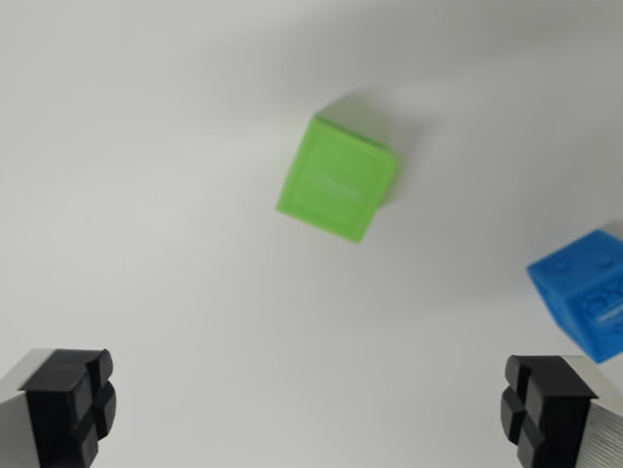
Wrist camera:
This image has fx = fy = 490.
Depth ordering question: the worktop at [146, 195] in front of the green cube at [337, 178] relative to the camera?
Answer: No
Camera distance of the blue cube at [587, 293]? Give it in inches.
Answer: 11.6 in from the camera.
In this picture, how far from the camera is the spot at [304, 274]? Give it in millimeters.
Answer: Looks like 345 mm.
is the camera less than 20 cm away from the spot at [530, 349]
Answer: No
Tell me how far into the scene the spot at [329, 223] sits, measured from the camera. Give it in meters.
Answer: Close to 0.283 m.
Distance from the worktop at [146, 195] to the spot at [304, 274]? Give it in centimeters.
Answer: Around 11.9 cm.
